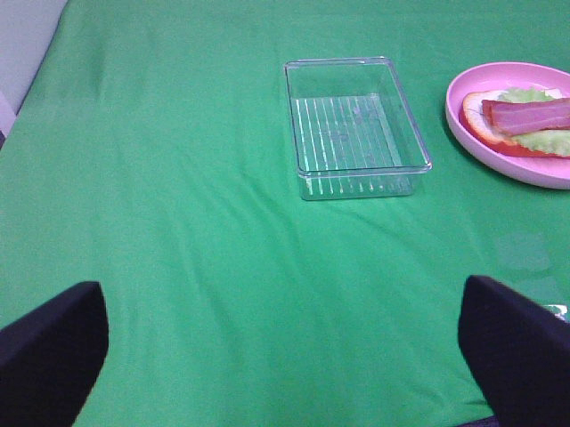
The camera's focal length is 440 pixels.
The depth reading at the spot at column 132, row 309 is 38.5 centimeters.
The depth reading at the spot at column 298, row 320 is 38.0 centimeters.
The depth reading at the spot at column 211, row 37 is 66.5 centimeters.
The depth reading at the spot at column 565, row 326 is 9.0 centimeters.
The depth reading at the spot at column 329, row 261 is 41.7 centimeters.
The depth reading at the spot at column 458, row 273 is 41.1 centimeters.
